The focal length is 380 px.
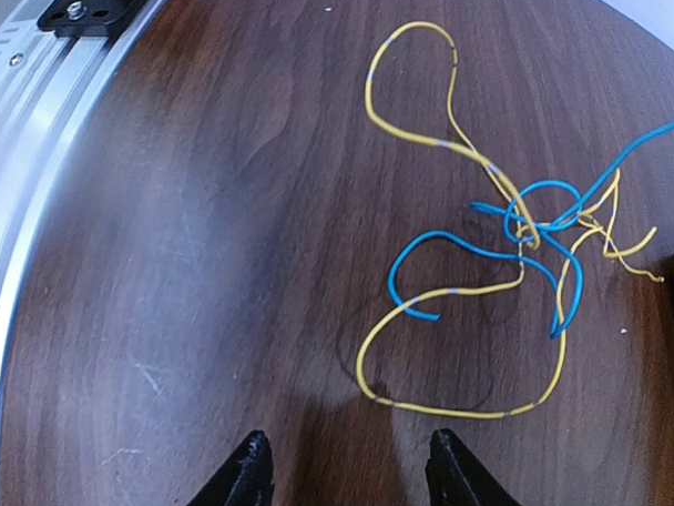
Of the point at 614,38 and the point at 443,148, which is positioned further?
the point at 614,38

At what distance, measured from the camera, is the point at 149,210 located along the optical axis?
140 millimetres

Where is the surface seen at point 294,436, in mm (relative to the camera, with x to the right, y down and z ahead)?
(-15, 65, 123)

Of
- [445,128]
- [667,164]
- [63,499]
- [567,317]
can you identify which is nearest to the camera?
[63,499]

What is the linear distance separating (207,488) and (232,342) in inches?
2.72

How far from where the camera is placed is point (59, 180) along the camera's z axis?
0.448 feet

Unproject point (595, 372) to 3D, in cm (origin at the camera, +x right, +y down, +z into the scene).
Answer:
(12.6, 5.9, 14.7)

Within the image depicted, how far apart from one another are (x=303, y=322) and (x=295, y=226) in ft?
0.12

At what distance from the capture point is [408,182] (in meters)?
0.16

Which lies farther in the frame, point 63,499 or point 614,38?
point 614,38

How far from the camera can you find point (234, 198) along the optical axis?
0.15m

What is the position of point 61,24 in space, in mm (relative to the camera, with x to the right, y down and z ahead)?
(-162, -132, 151)

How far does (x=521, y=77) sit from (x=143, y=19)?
232 mm

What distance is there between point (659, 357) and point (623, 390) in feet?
0.13

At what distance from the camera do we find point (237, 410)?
4.84 inches

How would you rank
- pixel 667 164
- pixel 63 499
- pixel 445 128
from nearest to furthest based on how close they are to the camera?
pixel 63 499
pixel 445 128
pixel 667 164

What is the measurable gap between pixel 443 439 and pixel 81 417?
0.13m

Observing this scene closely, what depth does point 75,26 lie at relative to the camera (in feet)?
0.50

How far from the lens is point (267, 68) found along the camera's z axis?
0.556 ft

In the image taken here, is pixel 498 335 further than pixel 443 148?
No

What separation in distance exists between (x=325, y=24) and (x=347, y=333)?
16.5 cm

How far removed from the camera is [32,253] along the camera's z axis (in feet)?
0.41

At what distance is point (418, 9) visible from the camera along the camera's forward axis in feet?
0.67
